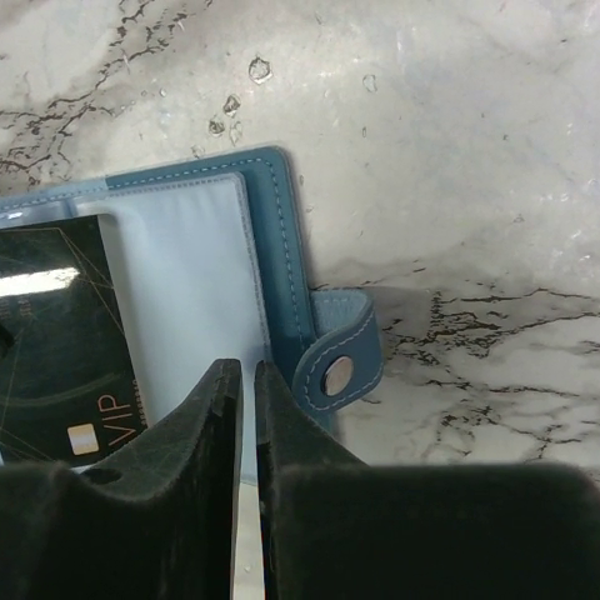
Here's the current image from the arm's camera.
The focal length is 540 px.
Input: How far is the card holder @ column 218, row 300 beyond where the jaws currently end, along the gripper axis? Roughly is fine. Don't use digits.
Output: two centimetres
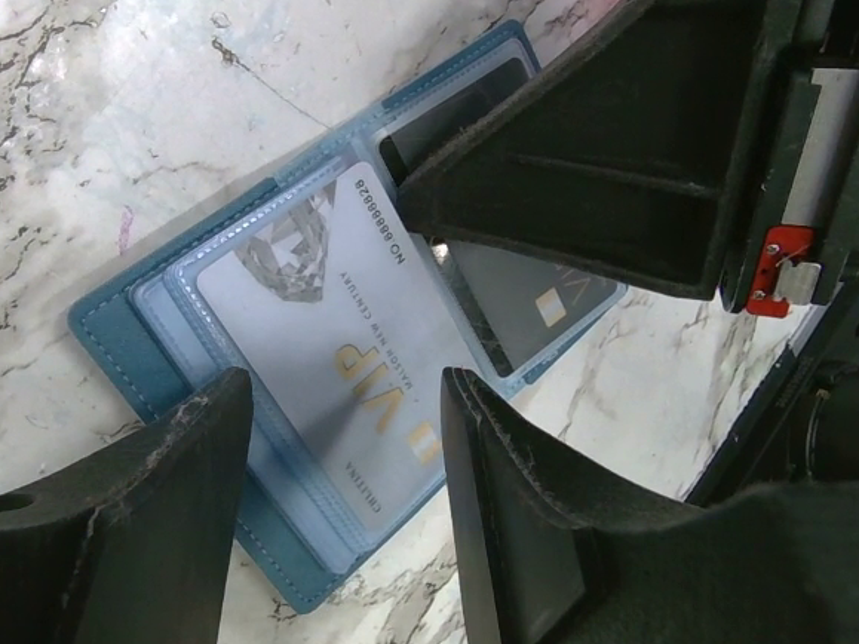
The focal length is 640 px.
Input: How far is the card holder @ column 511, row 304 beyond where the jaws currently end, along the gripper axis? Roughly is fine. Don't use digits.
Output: five centimetres
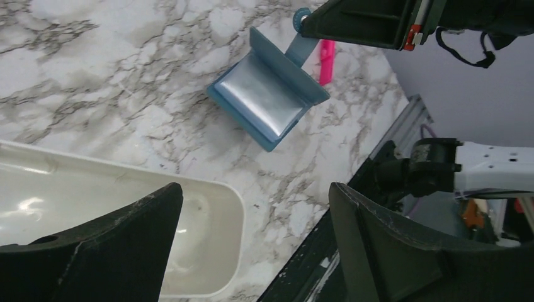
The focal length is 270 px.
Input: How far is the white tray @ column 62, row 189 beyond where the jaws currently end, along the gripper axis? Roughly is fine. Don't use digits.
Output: six centimetres
